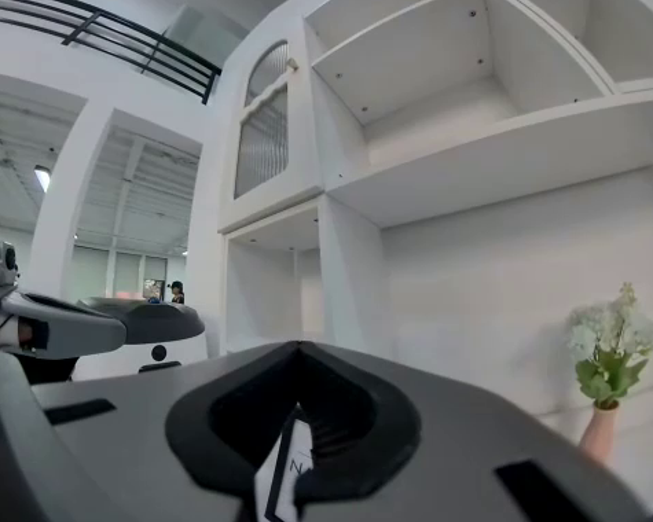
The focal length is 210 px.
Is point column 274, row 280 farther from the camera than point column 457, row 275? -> Yep
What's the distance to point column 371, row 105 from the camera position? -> 44.3 cm.
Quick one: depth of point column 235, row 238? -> I'd estimate 41.4 cm.
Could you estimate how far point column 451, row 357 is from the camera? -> Its depth is about 37.2 cm.
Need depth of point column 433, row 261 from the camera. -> It's 41.4 cm away.
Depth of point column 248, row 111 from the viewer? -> It's roughly 42.3 cm from the lens.
